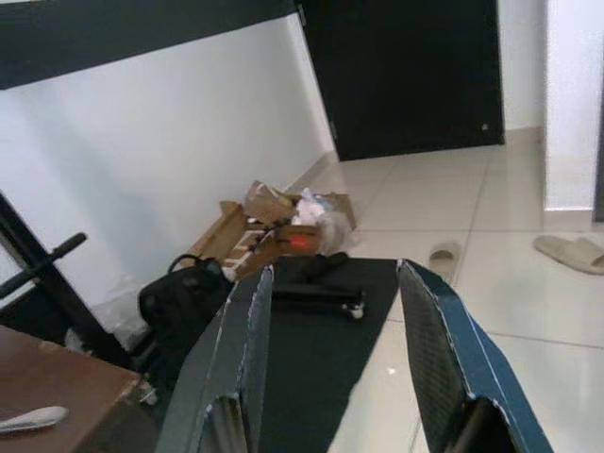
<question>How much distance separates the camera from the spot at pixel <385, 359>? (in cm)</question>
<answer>The spot at pixel <385, 359> sits about 98.3 cm away.</answer>
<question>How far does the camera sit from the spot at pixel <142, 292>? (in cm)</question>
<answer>106.3 cm from the camera.</answer>
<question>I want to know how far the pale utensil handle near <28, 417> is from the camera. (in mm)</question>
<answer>It's about 307 mm away.</answer>
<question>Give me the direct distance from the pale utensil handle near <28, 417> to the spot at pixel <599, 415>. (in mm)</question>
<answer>roughly 928 mm</answer>
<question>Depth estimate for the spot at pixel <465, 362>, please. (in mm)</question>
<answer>Estimated at 69 mm.</answer>
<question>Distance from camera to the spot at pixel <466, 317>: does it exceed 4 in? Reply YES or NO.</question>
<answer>NO</answer>
